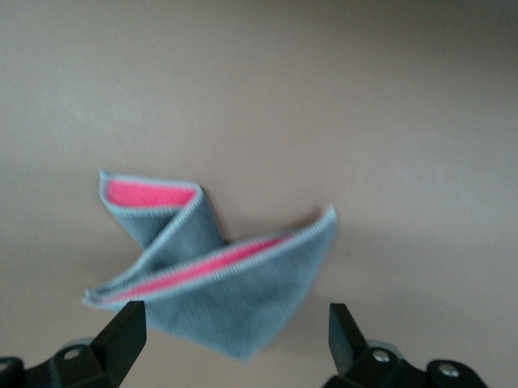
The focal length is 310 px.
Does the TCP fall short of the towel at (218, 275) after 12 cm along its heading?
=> no
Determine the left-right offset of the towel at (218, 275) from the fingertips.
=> It's 2.1 cm to the left.
